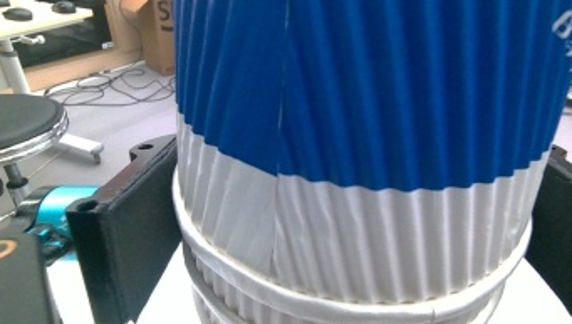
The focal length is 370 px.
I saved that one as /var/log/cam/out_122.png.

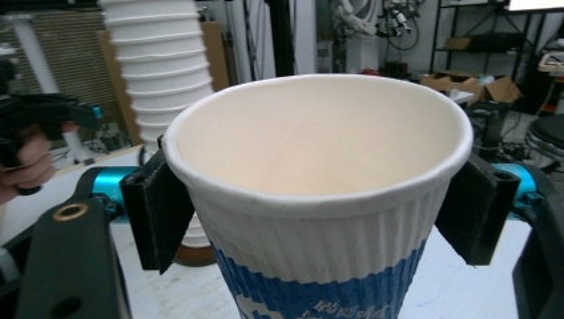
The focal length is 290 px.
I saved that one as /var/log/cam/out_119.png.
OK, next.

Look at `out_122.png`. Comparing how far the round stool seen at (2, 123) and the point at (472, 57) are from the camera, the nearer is the point at (472, 57).
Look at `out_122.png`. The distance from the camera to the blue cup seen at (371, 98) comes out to 0.041 m.
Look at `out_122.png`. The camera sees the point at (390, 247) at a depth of 0.048 m.
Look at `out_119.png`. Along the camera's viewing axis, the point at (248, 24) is 1.355 m out.
